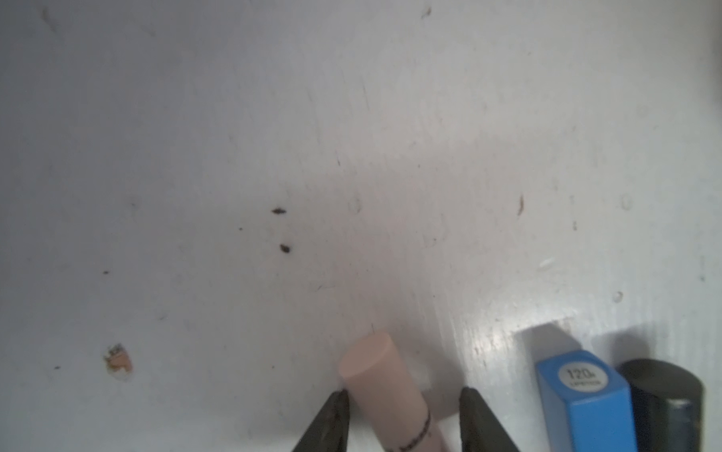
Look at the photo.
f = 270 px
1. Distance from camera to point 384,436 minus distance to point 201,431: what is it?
-21 mm
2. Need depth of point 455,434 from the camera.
92 mm
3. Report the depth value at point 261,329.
94 mm
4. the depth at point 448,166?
81 mm
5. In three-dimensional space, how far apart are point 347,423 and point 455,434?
41 mm
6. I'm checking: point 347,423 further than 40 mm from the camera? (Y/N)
Y
